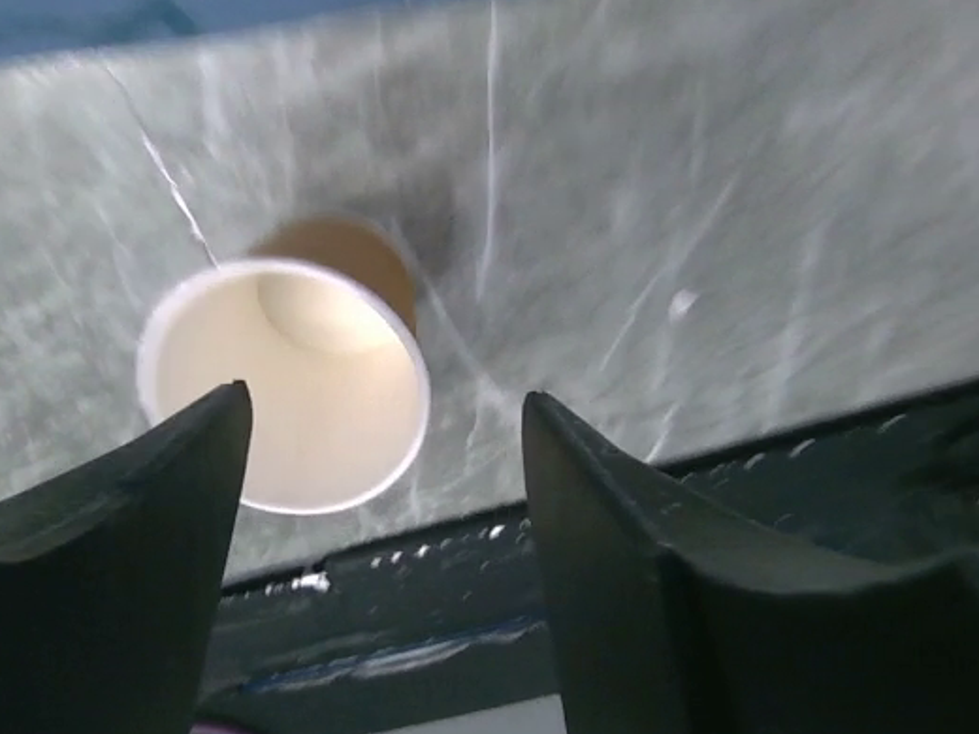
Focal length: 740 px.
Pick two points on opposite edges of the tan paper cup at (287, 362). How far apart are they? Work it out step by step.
True size ~ 8.7 cm
Opposite edges: (233, 261), (362, 502)
Apparent size = sqrt((362 - 233)**2 + (502 - 261)**2) = 273 px
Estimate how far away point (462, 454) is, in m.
0.34
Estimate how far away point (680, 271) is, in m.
0.29
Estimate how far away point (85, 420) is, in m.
0.34
